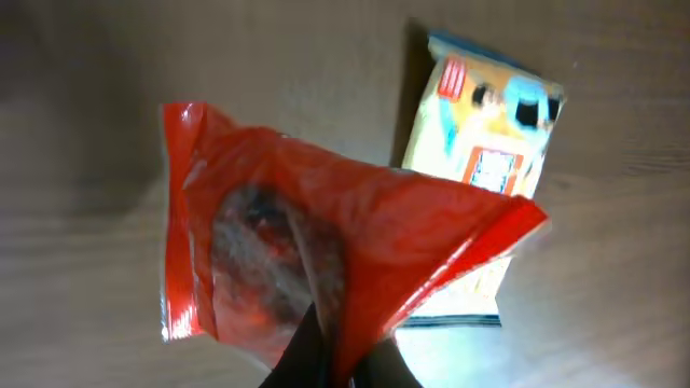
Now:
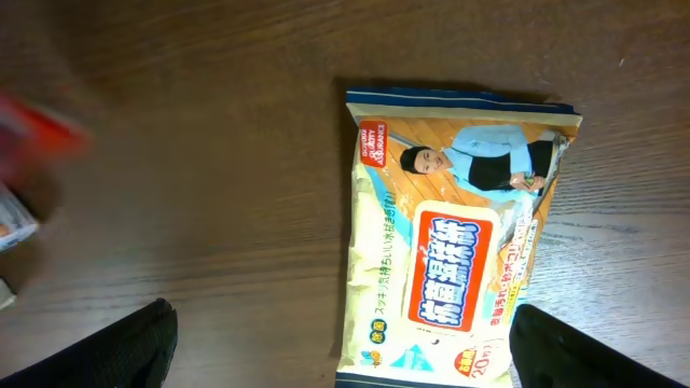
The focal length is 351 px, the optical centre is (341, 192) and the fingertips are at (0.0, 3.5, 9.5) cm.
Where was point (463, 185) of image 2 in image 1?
[510, 120]
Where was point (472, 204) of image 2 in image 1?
[514, 136]
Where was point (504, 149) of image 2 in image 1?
[535, 98]
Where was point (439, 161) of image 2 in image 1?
[499, 97]
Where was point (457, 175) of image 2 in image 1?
[508, 111]
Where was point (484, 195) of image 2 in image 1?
[522, 131]
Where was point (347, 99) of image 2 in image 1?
[430, 37]
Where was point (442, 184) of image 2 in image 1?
[497, 117]
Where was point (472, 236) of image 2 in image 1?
[509, 163]
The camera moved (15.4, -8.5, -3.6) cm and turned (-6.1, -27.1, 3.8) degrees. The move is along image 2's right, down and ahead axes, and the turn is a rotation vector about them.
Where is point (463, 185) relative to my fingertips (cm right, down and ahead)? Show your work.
Same point in image 1: (510, 120)
Lens distortion: small
Without the rotation = (510, 120) rotated by (6.1, 27.1, -3.8) degrees = (808, 7)
Parallax in x = 808 - 463 = 345 px
Pixels from centre = 808 - 341 = 467 px
Depth = (focal length · move right - pixels from centre · move ahead) / parallax = (351 · 15.4 - 467 · (-3.6)) / 345 = (5405.4 - (-1681.2)) / 345 = 7086.6 / 345 = 20.5 cm
Right of the camera = (x - centre x) · depth / focal length = (463 - 341) · 20.5 / 351 = 7.1 cm
Down from the camera = (y - centre y) · depth / focal length = (185 - 192) · 20.5 / 351 = -0.4 cm
From the fingertips = (right, down, depth) - fingertips = (7.1, -0.4, 20.5) - (0.0, 3.5, 9.5) = (7.1, -3.9, 11.0) cm
If I closed now, would that point be between the fingertips? no
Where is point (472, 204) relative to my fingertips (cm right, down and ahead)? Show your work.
Same point in image 1: (514, 136)
Lens distortion: small
Without the rotation = (514, 136) rotated by (6.1, 27.1, -3.8) degrees = (817, 31)
Parallax in x = 817 - 472 = 345 px
Pixels from centre = 817 - 341 = 476 px
Depth = (focal length · move right - pixels from centre · move ahead) / parallax = (351 · 15.4 - 476 · (-3.6)) / 345 = (5405.4 - (-1713.6)) / 345 = 7119 / 345 = 20.6 cm
Right of the camera = (x - centre x) · depth / focal length = (472 - 341) · 20.6 / 351 = 7.7 cm
Down from the camera = (y - centre y) · depth / focal length = (204 - 192) · 20.6 / 351 = 0.7 cm
From the fingertips = (right, down, depth) - fingertips = (7.7, 0.7, 20.6) - (0.0, 3.5, 9.5) = (7.7, -2.8, 11.1) cm
If I closed now, would that point be between the fingertips? no
